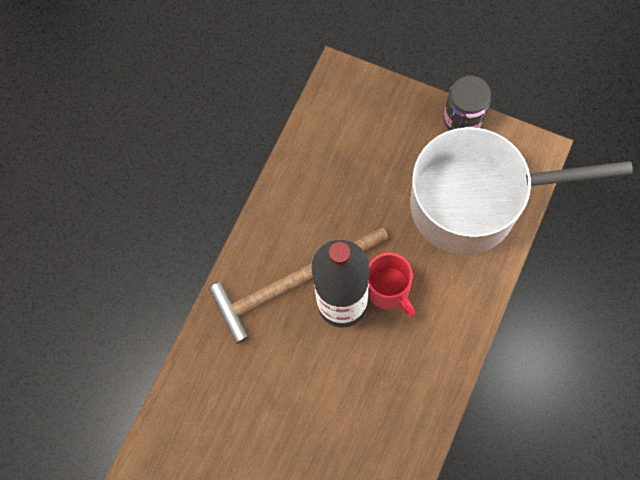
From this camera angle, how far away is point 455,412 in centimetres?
147.1

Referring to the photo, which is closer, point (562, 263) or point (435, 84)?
point (562, 263)

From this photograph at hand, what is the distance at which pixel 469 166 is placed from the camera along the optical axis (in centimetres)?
160.4

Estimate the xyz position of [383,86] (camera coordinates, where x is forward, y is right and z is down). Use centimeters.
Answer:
(166.5, 12.2, -29.6)

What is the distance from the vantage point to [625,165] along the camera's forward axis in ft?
4.74

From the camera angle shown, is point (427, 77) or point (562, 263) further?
point (427, 77)

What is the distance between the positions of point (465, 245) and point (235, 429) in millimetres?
506

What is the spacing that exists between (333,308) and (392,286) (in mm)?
184

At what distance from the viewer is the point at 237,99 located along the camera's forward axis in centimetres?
243.1

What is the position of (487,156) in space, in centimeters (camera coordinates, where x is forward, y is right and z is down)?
(158.5, 30.7, -15.3)

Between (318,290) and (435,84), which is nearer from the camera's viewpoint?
(318,290)

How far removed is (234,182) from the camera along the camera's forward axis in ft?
7.72

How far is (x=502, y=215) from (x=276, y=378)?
1.647 feet

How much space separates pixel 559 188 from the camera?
231.3 centimetres

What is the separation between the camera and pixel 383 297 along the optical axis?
1458 millimetres

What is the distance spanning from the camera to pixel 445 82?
2.42 meters

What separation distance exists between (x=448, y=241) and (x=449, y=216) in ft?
0.29

